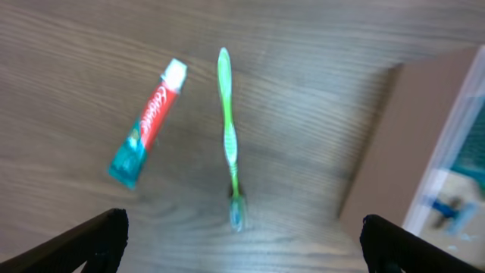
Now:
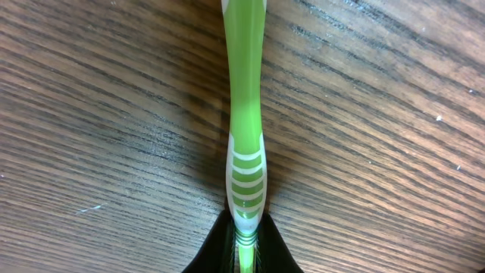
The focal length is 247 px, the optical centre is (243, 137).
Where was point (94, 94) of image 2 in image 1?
[204, 123]
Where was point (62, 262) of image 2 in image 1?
[180, 195]
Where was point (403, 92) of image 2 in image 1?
[292, 114]
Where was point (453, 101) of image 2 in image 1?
[308, 115]
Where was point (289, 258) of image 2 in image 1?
on the gripper
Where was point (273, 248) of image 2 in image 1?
on the gripper
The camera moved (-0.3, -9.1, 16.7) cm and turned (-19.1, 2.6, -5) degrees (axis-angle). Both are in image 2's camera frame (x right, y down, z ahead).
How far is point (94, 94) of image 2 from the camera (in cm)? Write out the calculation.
Same point in image 1: (204, 123)
Lens distortion: small
Without the rotation = (204, 123) rotated by (19.1, -2.6, 5) degrees = (194, 31)
Shift in x = 194 - 94 = 100 px
Pixels from centre = 194 - 243 = -49 px
Depth = (focal length * move right - pixels from centre * move ahead) / shift = (247 * (-0.3) - (-49) * 16.7) / 100 = (-74.1 - (-818.3)) / 100 = 744.2 / 100 = 7.4 cm
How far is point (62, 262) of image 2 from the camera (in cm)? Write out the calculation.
Same point in image 1: (180, 195)
Lens distortion: small
Without the rotation = (180, 195) rotated by (19.1, -2.6, 5) degrees = (168, 106)
Shift in y = 106 - 262 = -156 px
Pixels from centre = 106 - 137 = -31 px
Depth = (focal length * move down - pixels from centre * move ahead) / shift = (247 * (-9.1) - (-31) * 16.7) / (-156) = (-2247.7 - (-517.7)) / (-156) = -1730 / (-156) = 11.1 cm
